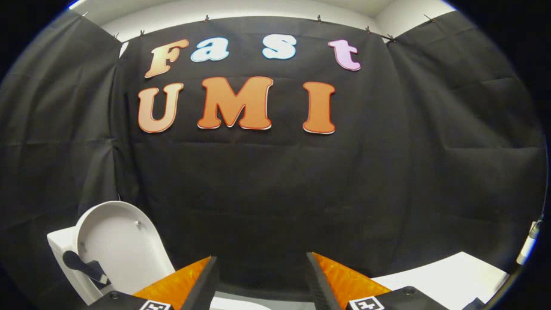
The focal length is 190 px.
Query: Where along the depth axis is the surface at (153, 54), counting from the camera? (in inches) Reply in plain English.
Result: The z-distance from the camera to the surface at (153, 54) is 43.3 in.
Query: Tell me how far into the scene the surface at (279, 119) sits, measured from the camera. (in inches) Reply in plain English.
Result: Along the camera's viewing axis, the surface at (279, 119) is 42.6 in out.
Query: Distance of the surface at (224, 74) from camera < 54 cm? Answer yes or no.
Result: no
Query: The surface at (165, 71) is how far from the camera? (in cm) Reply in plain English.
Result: The surface at (165, 71) lies at roughly 109.0 cm from the camera.
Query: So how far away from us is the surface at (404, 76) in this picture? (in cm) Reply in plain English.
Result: The estimated depth of the surface at (404, 76) from the camera is 101.5 cm.
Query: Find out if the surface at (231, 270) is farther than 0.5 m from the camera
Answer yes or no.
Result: yes
